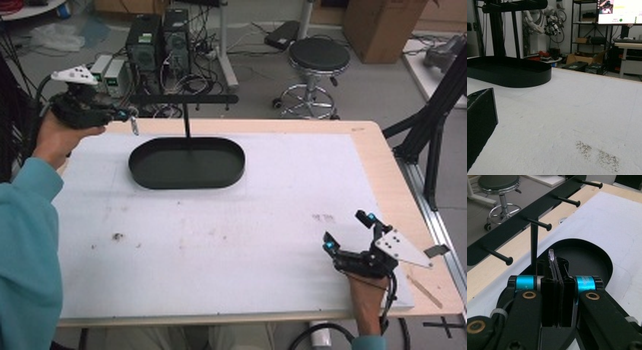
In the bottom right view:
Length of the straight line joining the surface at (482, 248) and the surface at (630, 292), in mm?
around 313mm

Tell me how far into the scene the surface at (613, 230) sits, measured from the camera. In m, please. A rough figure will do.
around 0.49m

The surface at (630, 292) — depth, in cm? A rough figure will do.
around 35cm

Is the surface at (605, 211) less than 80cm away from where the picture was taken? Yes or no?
yes

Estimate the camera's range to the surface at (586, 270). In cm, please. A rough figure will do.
around 38cm

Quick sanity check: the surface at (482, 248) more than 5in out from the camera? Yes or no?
yes

